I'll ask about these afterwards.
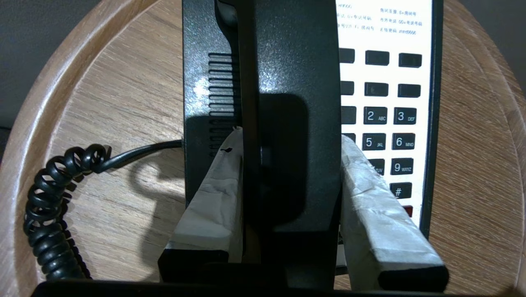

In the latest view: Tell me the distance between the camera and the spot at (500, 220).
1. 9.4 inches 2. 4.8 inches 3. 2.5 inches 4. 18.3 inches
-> 1.
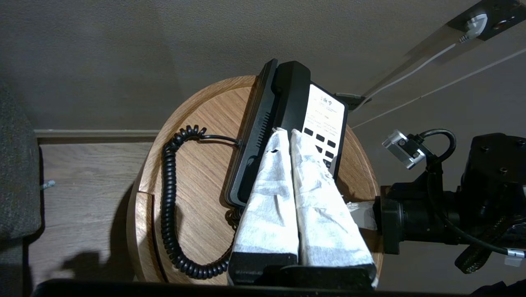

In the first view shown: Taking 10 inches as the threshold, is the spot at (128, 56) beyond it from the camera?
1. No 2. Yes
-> 1.
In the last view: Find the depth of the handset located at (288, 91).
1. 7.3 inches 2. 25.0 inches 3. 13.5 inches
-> 3.
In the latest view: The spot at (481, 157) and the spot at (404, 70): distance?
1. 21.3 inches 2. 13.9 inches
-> 1.
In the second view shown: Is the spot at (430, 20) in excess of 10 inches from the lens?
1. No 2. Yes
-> 2.
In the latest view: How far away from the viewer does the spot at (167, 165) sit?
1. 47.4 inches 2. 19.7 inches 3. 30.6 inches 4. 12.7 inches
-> 4.
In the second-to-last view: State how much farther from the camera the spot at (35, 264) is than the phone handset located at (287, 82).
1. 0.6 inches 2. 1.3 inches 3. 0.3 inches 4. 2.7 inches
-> 4.
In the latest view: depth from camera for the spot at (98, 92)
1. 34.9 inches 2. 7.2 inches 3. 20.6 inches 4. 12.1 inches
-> 3.
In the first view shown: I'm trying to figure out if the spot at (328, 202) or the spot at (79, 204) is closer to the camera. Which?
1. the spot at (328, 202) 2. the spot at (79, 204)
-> 1.
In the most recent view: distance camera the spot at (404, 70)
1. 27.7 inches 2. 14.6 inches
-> 1.
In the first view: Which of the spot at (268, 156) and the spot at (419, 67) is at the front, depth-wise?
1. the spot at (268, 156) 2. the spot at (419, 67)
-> 1.
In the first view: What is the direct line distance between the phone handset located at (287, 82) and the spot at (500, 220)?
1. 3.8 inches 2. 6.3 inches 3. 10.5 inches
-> 3.
